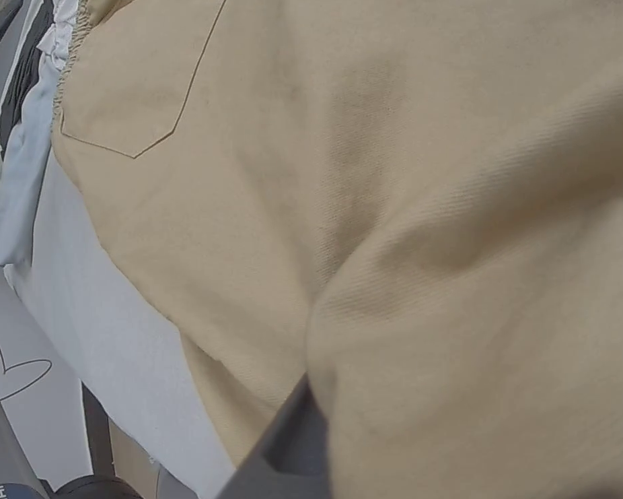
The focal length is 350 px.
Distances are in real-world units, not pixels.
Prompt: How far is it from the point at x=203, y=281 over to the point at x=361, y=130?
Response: 9.8 centimetres

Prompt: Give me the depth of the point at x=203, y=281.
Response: 16.1 centimetres

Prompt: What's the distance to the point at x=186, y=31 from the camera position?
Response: 19.5 centimetres

